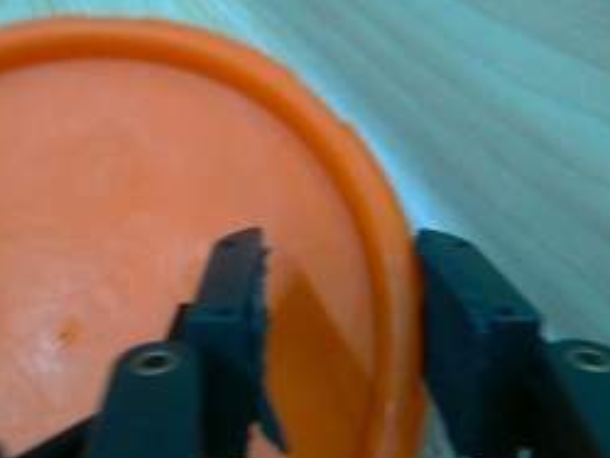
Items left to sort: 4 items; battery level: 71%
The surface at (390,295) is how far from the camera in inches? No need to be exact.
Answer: 4
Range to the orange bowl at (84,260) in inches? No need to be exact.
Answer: 4
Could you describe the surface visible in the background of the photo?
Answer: The background shows a pale blue-green surface with faint streaks resembling wood grain.
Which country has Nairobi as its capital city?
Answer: Nairobi is the capital city of Kenya.
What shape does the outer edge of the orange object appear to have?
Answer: The outer edge of the orange object is curved and appears to be round.
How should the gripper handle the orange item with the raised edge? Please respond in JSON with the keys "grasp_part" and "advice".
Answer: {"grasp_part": "raised rim", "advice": "Place one finger on each side of the rim, close gently, and keep the item level while lifting."}
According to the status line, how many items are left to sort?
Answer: There are 4 items left to sort.
